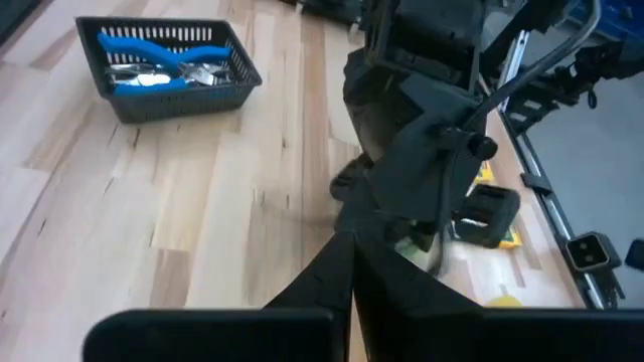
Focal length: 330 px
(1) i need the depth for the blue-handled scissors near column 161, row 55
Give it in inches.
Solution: Estimated at 13.1in.
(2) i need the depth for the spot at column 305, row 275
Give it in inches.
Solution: Estimated at 2.8in.
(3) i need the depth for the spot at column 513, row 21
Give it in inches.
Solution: Estimated at 24.4in.
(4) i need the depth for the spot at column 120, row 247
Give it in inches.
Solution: Estimated at 10.6in.
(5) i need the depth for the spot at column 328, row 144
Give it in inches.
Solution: Estimated at 16.6in.
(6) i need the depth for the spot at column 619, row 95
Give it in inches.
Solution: Estimated at 133.6in.
